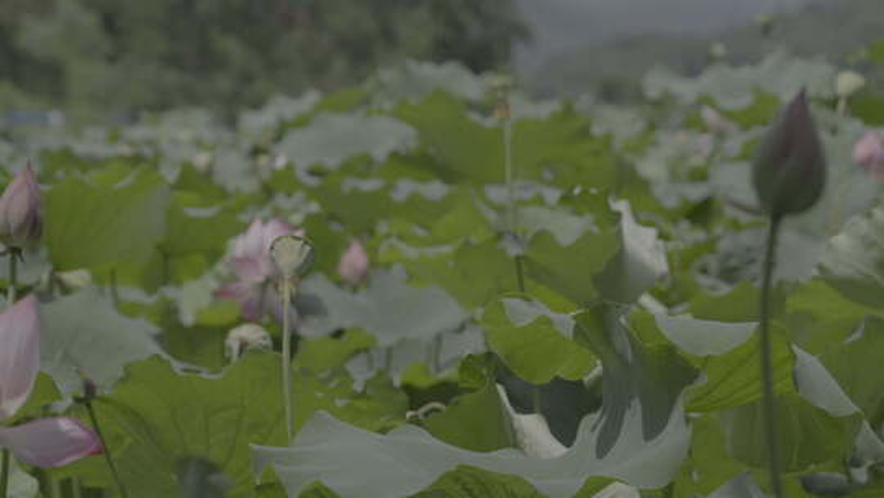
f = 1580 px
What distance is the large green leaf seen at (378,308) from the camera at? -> roughly 10.5 feet
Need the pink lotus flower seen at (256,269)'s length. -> roughly 0.6 feet
